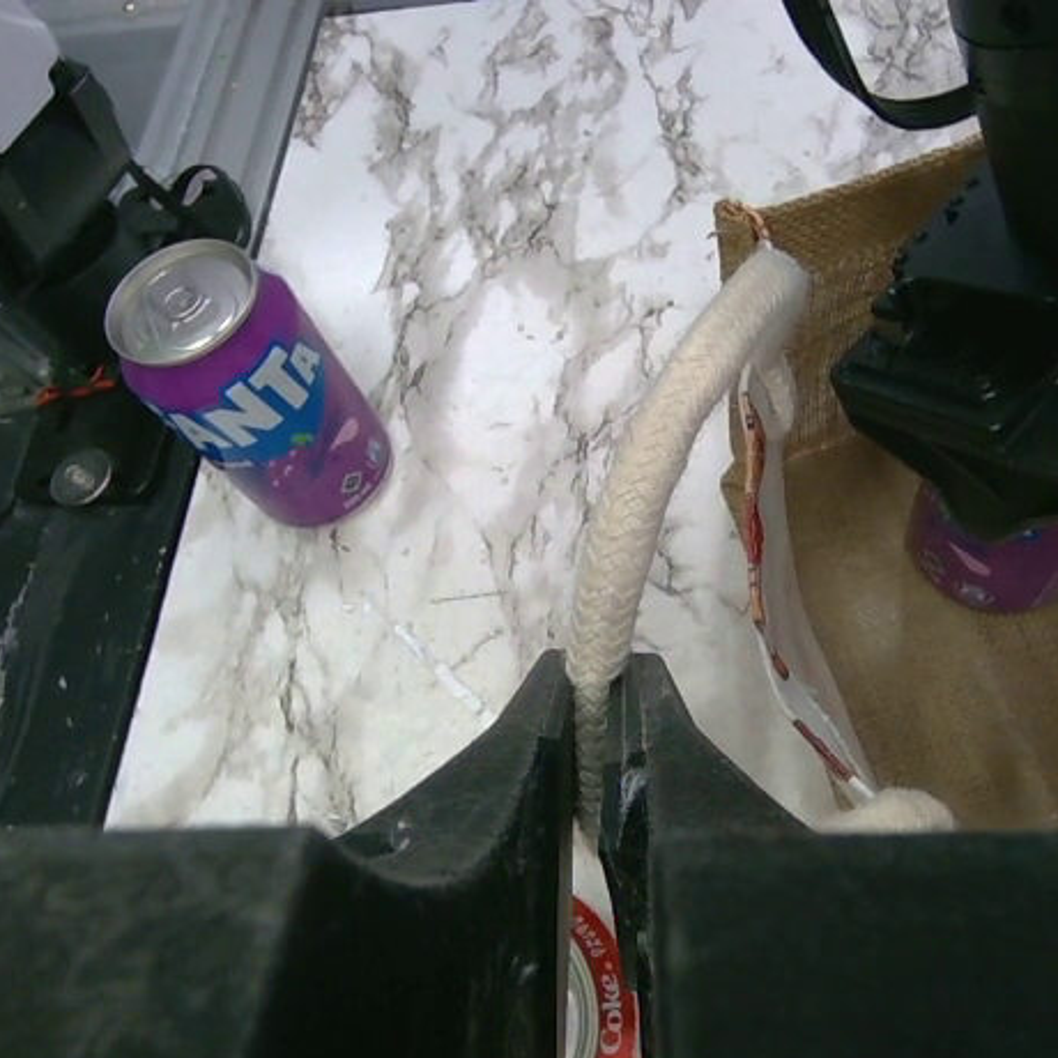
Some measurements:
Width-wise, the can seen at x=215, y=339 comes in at 6 centimeters.
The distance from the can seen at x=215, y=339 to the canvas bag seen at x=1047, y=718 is 31 centimeters.
